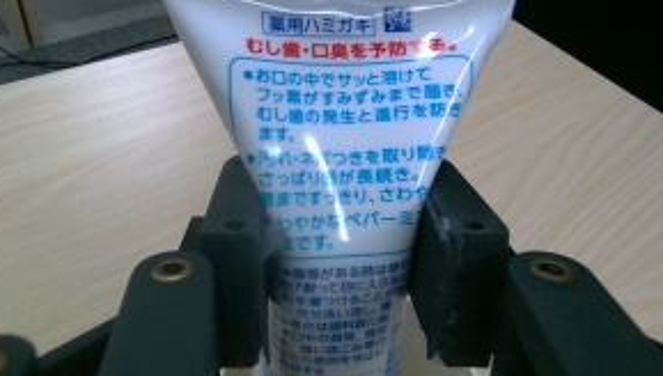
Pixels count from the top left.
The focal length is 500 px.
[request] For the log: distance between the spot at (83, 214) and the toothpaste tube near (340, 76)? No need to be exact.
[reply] The toothpaste tube near (340, 76) lies at a distance from the spot at (83, 214) of about 229 millimetres.
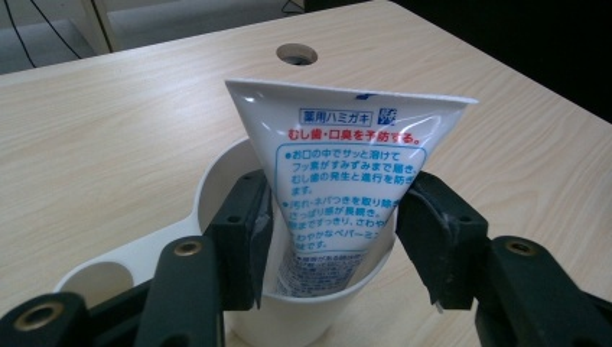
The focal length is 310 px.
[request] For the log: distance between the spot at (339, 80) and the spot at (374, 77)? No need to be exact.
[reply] The spot at (374, 77) lies at a distance from the spot at (339, 80) of about 43 millimetres.
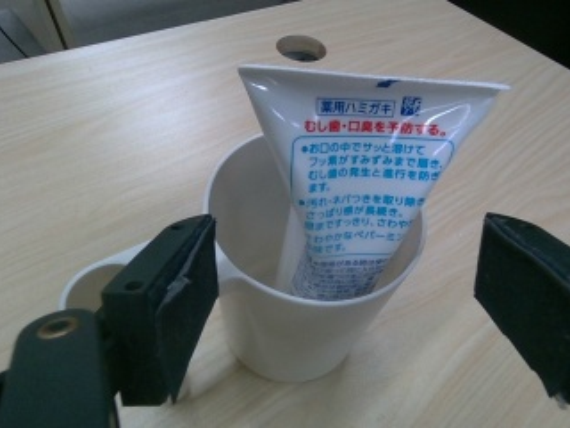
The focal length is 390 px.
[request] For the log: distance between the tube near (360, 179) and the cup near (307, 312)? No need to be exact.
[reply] The cup near (307, 312) lies at a distance from the tube near (360, 179) of about 42 millimetres.
